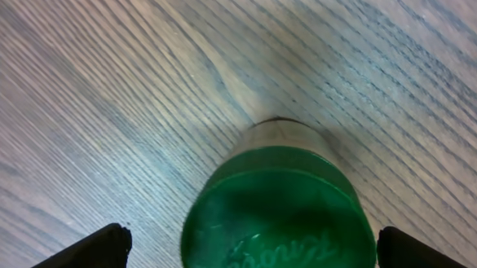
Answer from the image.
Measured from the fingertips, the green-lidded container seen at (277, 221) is 22mm away.
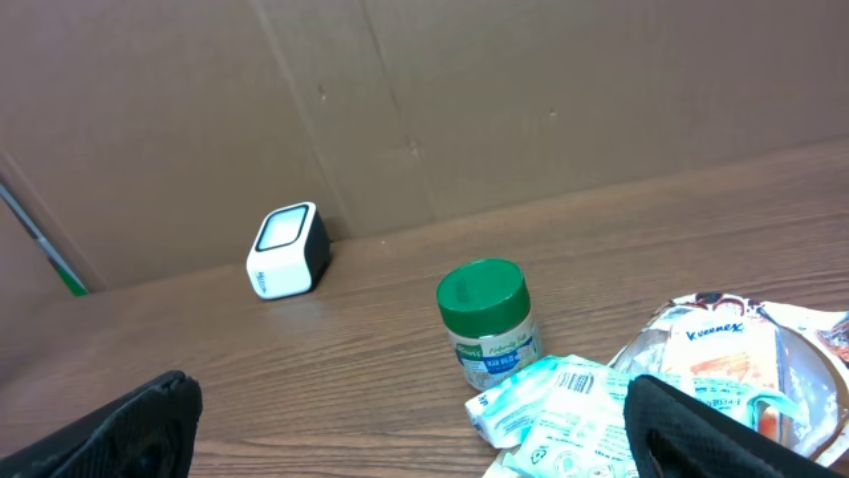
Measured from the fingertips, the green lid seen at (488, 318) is 197mm away.
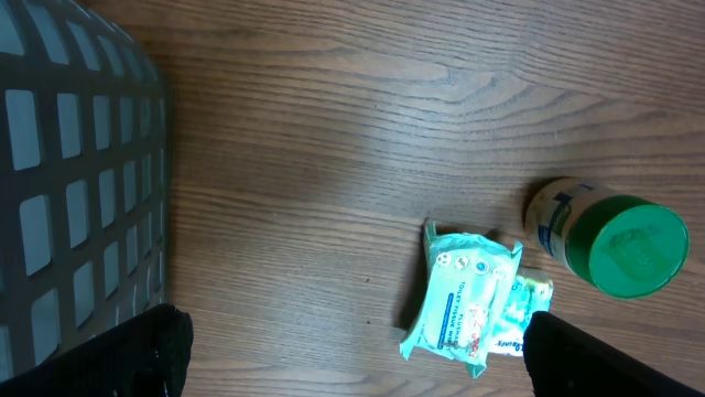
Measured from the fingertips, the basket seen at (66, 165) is 121mm away.
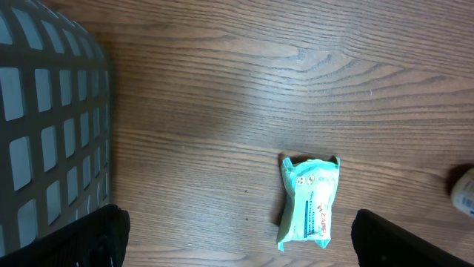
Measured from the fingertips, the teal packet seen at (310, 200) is 223mm away.
